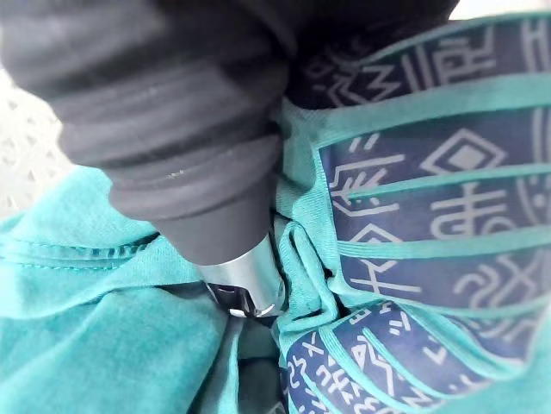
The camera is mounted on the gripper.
<question>How far from the teal cloth at pixel (414,197) is the spot at pixel (438,270) in cm?</question>
<answer>1.5</answer>
<question>Are the camera and the spot at pixel (331,359) separated by more than 20 cm? Reply YES or NO.</question>
<answer>NO.</answer>
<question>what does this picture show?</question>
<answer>it's a close-up of a black ribbed part with a silver tip against wrinkled teal fabric, next to dark blue patterned material with teal strips.</answer>
<question>Estimate how far from the lens the teal cloth at pixel (414,197) is. Use cm.</question>
<answer>5.0</answer>
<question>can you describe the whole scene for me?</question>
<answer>a thick black ribbed sleeve with a silver metal end comes down from the top left and presses into bunched-up teal fabric. on the right there's dark blue material with pale geometric symbols, crossed by teal strips. a bit of a light, speckled surface shows at the left edge.</answer>
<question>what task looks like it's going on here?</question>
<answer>it looks like some teal and patterned fabric is being handled, though the exact task isn't clear.</answer>
